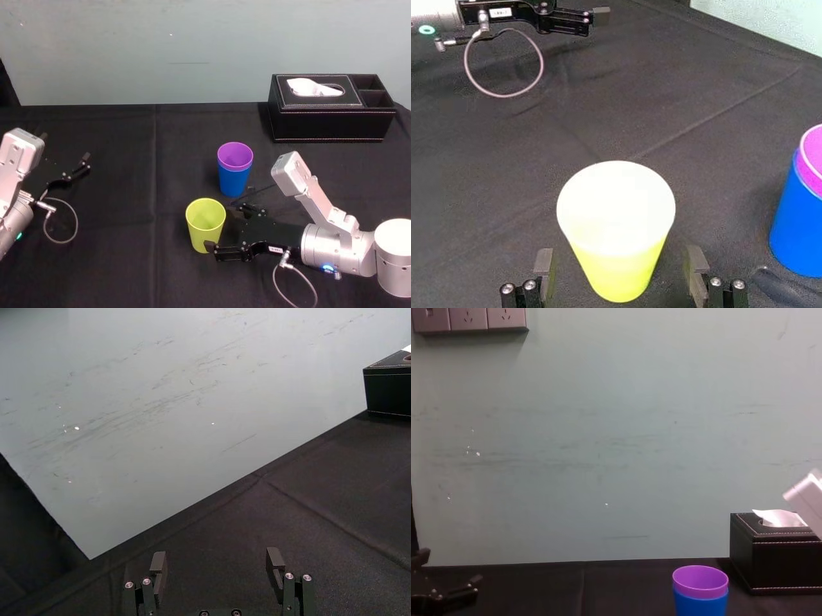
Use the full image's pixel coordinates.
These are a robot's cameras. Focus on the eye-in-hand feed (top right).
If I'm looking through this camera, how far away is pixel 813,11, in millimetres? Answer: It's about 686 mm away.
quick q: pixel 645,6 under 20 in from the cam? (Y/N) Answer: N.
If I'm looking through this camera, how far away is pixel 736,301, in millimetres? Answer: Looks like 145 mm.
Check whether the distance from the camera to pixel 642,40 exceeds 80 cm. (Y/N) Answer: N.
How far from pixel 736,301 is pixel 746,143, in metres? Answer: roughly 0.211 m
